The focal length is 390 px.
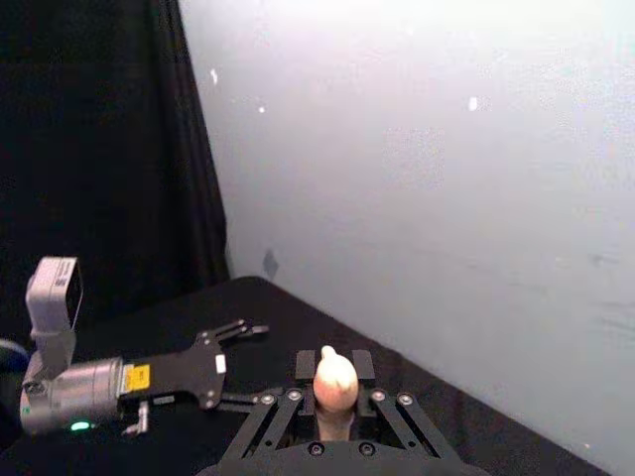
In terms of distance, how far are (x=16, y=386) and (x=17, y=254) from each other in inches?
22.94

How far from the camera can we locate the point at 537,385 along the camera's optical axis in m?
0.428

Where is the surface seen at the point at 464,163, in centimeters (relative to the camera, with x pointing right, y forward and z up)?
(16.4, 42.8, 8.3)

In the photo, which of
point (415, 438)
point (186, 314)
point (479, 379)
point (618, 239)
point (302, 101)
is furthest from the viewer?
point (186, 314)

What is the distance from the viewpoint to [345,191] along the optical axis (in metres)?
0.599

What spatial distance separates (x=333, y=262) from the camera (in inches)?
26.43

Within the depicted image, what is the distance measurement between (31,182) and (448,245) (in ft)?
2.633

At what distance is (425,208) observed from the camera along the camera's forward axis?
488 millimetres

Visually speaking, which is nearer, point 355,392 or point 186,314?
point 355,392

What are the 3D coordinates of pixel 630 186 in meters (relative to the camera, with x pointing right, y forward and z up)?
(0.257, 0.315, 0.042)

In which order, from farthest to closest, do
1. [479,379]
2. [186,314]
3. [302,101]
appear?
[186,314] > [302,101] > [479,379]

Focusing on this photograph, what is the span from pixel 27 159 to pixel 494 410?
918mm

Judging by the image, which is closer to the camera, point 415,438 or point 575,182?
point 415,438

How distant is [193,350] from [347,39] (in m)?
0.428

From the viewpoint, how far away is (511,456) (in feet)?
1.335

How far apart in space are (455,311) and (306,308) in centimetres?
32.4

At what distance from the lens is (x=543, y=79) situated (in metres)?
0.344

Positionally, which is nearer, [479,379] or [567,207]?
[567,207]

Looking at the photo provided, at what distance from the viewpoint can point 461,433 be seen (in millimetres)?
439

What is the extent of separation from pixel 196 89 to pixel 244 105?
214 millimetres

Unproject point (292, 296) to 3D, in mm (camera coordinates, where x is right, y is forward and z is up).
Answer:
(-47, 802, -118)

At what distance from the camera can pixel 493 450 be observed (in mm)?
415

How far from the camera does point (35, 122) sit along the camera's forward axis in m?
0.764
